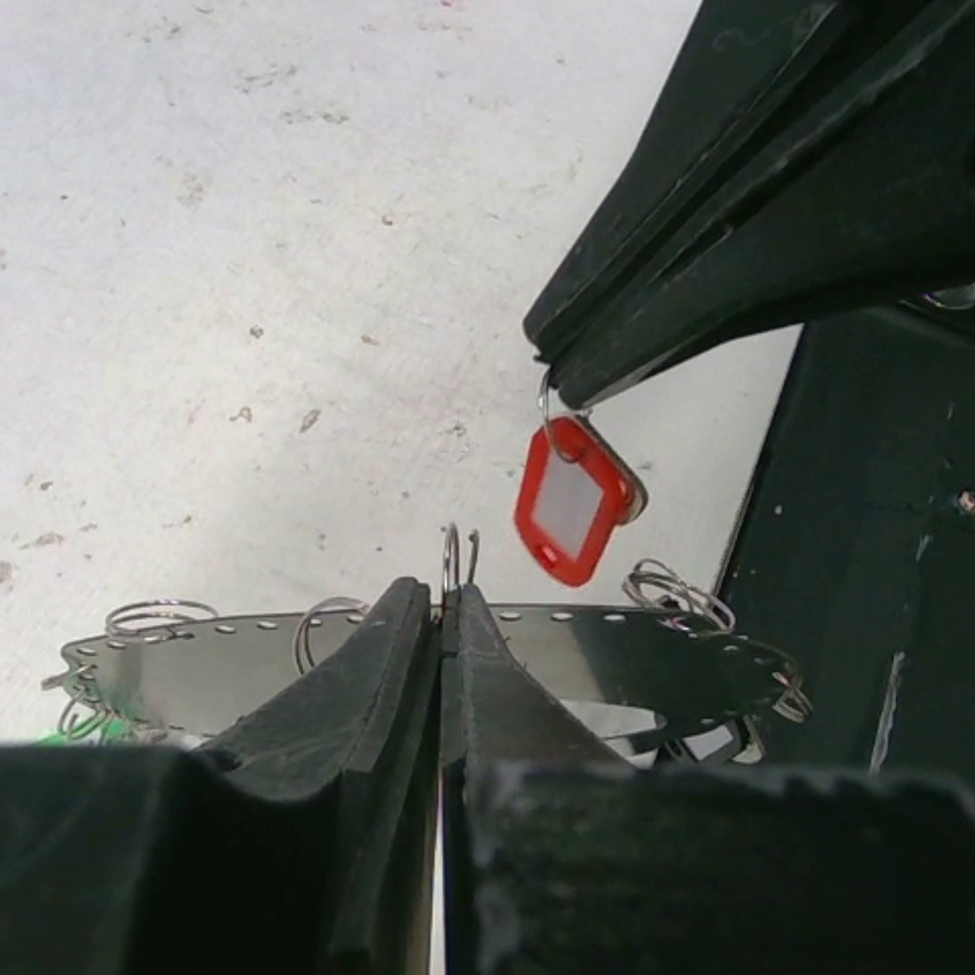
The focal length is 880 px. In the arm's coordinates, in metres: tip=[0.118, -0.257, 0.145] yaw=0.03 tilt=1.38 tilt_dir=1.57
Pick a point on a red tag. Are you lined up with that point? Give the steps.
Red tag: pixel (579, 492)
Spot straight below the gripper: (401, 763)
Offset right in the image ≈ 0.024 m
Offset up in the image ≈ 0.019 m
Image right, in the arm's axes = (cos(yaw), sin(yaw)) = (cos(0.03), sin(0.03)) = (1.000, 0.030)
Image up, in the arm's axes = (-sin(yaw), cos(yaw)) = (-0.030, 1.000)
Move = offset right × image right + offset up × image up = 0.024 × (1.000, 0.030) + 0.019 × (-0.030, 1.000) = (0.023, 0.020) m
Target = tip + move = (0.118, -0.257) + (0.023, 0.020) = (0.141, -0.237) m
Length of the move = √(0.023² + 0.020²) = 0.030 m
Lined up (within 0.02 m)? 0.030 ≥ 0.02, so no
